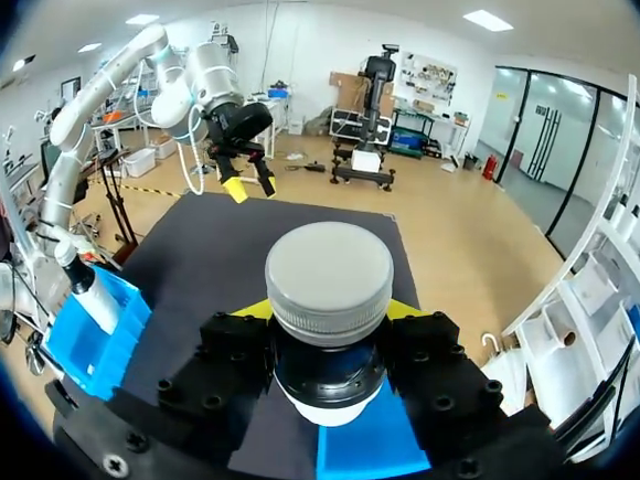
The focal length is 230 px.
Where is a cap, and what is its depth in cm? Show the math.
Location: (329, 270)
Endpoints: (267, 284), (391, 284)
Size in the image = 391 - 267 = 124 px
True size ≈ 4.1 cm
Depth = focal length * true size / size in the image = 230 * 4.1 / 124 = 7.6 cm
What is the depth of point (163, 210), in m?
1.603
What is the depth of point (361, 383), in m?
0.084
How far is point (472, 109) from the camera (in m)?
3.670
